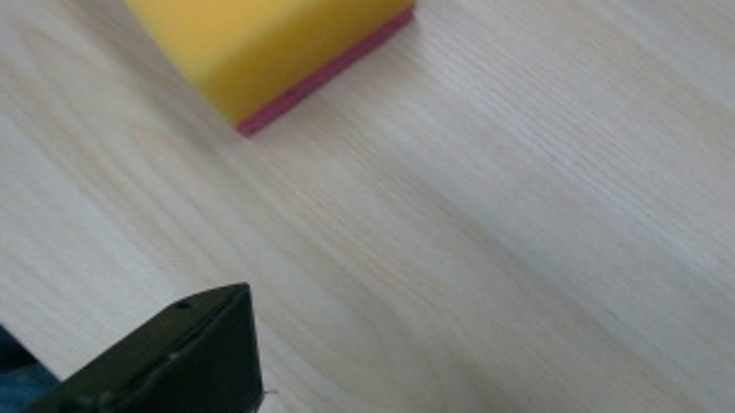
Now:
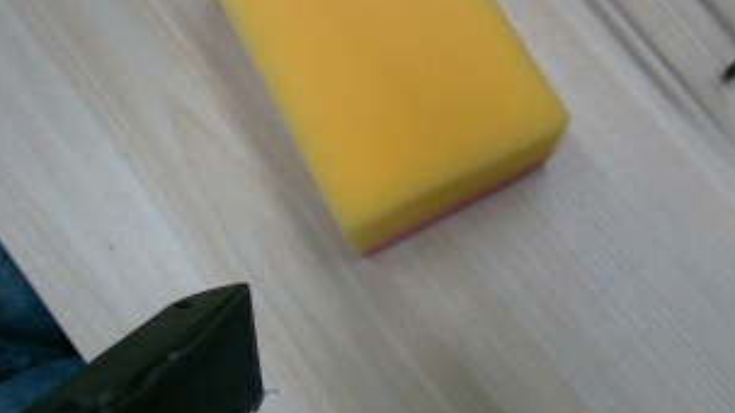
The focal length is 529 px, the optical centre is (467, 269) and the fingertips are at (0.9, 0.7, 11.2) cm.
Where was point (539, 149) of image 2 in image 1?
out of view
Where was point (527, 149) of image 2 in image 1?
out of view
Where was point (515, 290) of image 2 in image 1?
[424, 155]
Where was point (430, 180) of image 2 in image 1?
[273, 17]
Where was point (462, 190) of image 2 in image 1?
[319, 38]
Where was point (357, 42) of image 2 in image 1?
out of view
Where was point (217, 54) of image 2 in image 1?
out of view
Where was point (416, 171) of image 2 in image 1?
[255, 10]
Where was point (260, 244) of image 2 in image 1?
[137, 147]
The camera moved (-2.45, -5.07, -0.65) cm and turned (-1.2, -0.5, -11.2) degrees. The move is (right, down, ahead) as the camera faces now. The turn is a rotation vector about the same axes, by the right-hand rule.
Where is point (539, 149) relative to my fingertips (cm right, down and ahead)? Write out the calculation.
Match in image 1: out of view, so can't triangulate
Estimated depth ≈ 15.1 cm
Right of the camera = (x - centre x) × depth / focal length = (539 - 467) × 15.1 / 529 = 2.1 cm
Down from the camera = (y - centre y) × depth / focal length = (149 - 269) × 15.1 / 529 = -3.4 cm
From the fingertips = (right, down, depth) - fingertips = (2.1, -3.4, 15.1) - (0.9, 0.7, 11.2) = (1.2, -4.1, 3.9) cm
Between the fingers? no
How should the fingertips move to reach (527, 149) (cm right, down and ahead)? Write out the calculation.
Match in image 1: out of view, so can't triangulate
Estimated depth ≈ 14.5 cm
Right of the camera = (x - centre x) × depth / focal length = (527 - 467) × 14.5 / 529 = 1.6 cm
Down from the camera = (y - centre y) × depth / focal length = (149 - 269) × 14.5 / 529 = -3.3 cm
From the fingertips = (right, down, depth) - fingertips = (1.6, -3.3, 14.5) - (0.9, 0.7, 11.2) = (0.7, -4.0, 3.3) cm
Between the fingers? no
